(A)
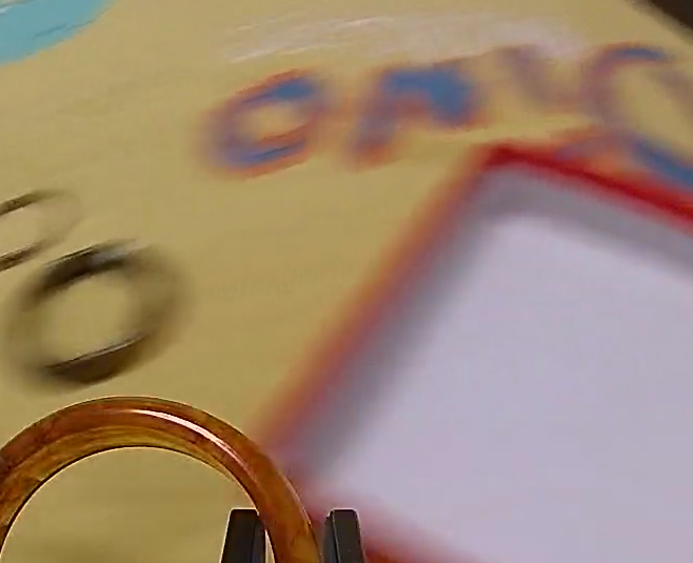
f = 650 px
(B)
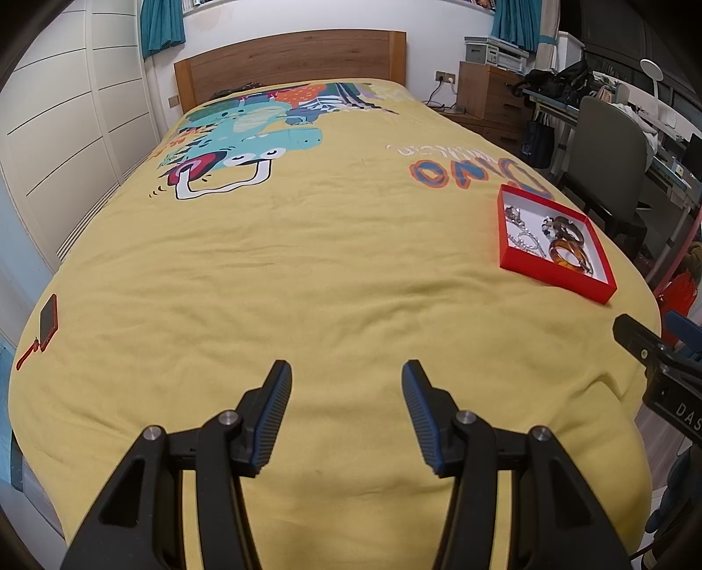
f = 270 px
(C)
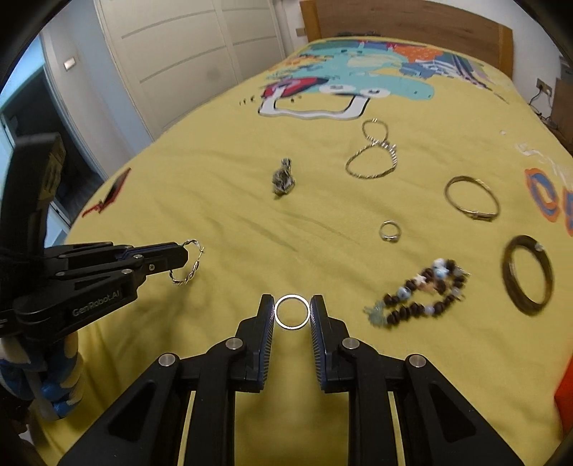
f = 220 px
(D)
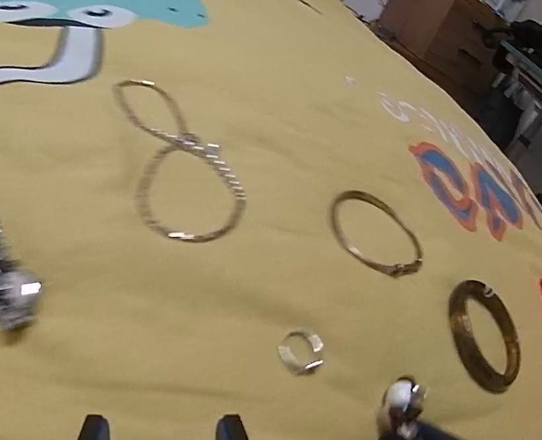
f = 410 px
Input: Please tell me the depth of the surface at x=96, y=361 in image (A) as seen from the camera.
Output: 26.5 centimetres.
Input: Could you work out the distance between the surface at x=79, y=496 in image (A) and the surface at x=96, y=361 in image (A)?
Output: 6.6 centimetres.
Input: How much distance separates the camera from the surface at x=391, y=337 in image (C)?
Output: 12.7 centimetres.
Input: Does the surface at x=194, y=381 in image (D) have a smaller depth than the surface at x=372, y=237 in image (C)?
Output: Yes.
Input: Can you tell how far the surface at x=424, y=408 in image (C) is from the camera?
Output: 4.1 centimetres.
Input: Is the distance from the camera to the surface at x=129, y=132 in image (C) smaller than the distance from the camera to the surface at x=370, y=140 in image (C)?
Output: No.
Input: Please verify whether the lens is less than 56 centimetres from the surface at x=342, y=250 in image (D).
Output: Yes.
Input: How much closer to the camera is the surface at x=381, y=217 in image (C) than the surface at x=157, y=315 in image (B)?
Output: 10.6 centimetres.
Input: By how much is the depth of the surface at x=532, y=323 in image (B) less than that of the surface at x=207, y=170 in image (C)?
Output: 5.2 centimetres.
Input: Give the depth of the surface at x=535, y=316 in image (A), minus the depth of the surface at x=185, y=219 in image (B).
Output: -14.6 centimetres.
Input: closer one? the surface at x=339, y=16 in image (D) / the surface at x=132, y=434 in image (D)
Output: The surface at x=132, y=434 in image (D).
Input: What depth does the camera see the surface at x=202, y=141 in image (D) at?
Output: 24.9 centimetres.
